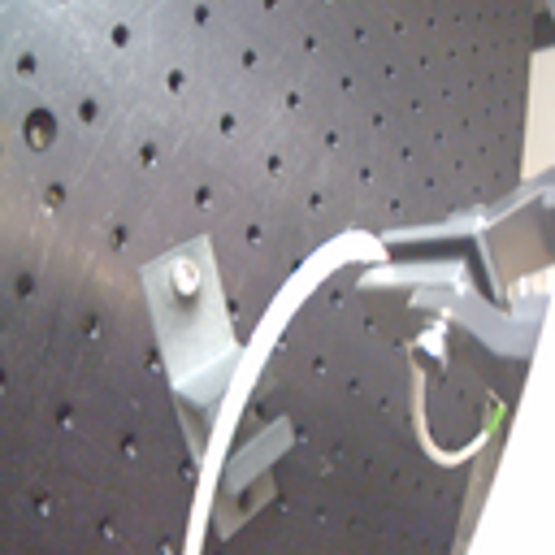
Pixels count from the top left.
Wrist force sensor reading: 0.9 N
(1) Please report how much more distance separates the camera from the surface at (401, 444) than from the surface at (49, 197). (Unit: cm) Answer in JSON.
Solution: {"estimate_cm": 10.2}
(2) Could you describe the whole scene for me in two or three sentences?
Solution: A dark board covered in rows of small holes fills most of the view, with a bent grey metal piece bolted to it. A white cable curves up from the bottom edge to a grey part on the right. Below that part hangs a short, thin loop of wire with a bit of green near its end, next to a bright white area at the lower right.
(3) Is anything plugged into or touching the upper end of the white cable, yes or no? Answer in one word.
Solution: Yes
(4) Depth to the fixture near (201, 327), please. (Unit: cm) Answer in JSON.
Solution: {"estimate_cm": 16.9}
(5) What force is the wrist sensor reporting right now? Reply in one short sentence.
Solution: The wrist sensor is reporting 0.9 N.
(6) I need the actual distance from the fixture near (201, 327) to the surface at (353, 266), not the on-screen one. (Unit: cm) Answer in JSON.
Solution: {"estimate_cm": 8.4}
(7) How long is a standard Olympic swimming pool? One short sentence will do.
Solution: A standard Olympic swimming pool is 50 metres long.
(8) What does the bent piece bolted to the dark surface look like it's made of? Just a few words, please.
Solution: Bare silvery-grey metal
